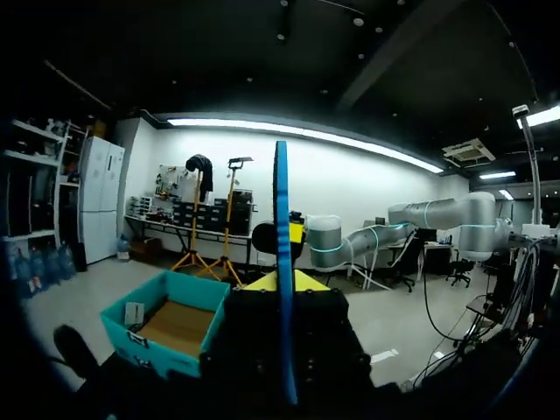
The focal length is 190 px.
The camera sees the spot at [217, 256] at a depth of 301.7 centimeters.
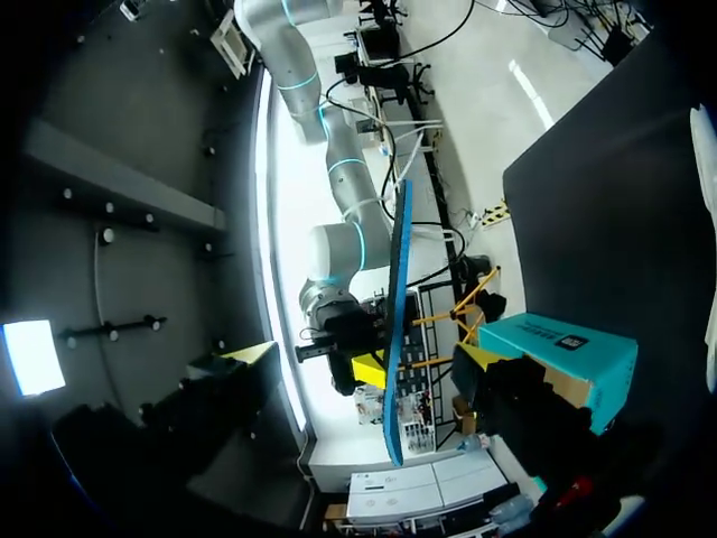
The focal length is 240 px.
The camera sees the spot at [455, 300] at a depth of 305.0 centimeters.
